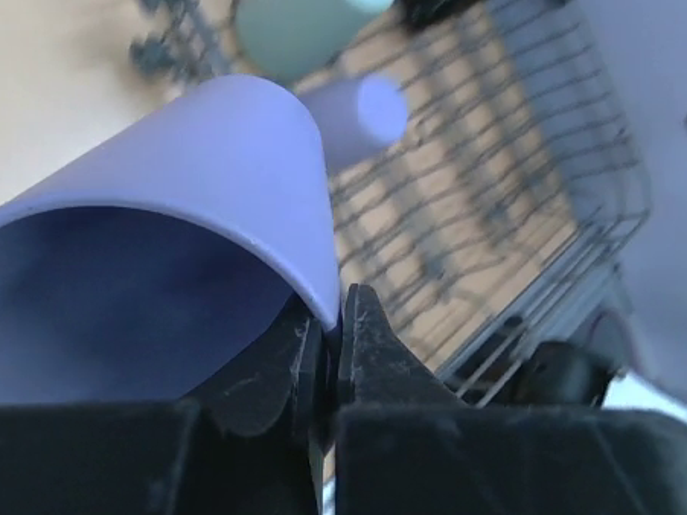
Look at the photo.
- the spot at (361, 121) vs the spot at (547, 96), which is further away
- the spot at (547, 96)
- Judging from the image, how far is the spot at (227, 8) from the spot at (547, 96)?
- 41.7 cm
- What's the camera depth reading for the spot at (209, 307)?
- 18.8 cm
- Please tell me whether the spot at (530, 288) or the spot at (313, 349) is farther from the camera.
- the spot at (530, 288)
